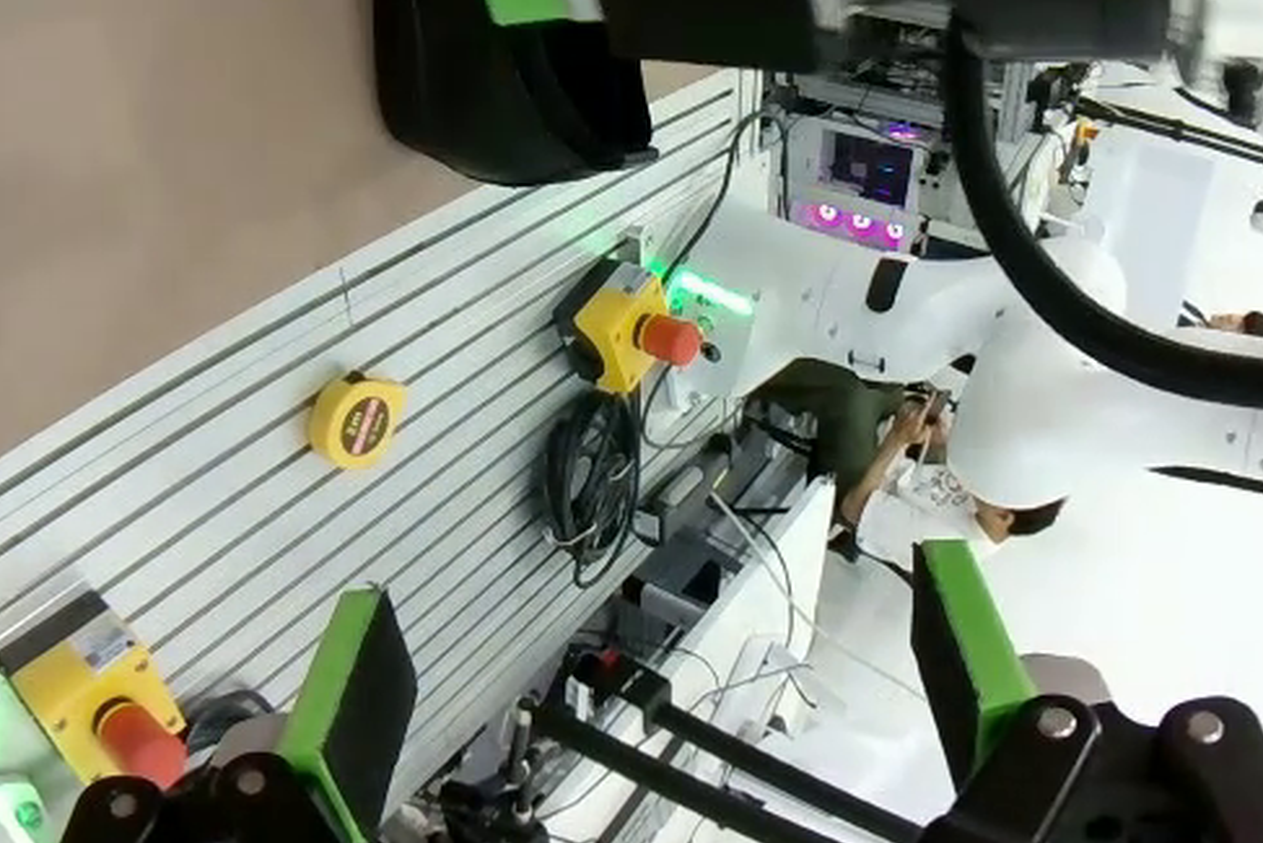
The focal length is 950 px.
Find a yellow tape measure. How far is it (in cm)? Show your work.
Pixel: (356, 413)
Edge pixels: (339, 464), (369, 376)
Span in the image = √((369 - 339)² + (464 - 376)²) = 93 px
Actual span ≈ 5.8 cm
Distance = focal length · actual span / span in the image = 950 · 5.8 / 93 = 59.2 cm
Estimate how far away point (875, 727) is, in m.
1.31
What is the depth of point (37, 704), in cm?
37.2
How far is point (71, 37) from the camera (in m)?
0.23
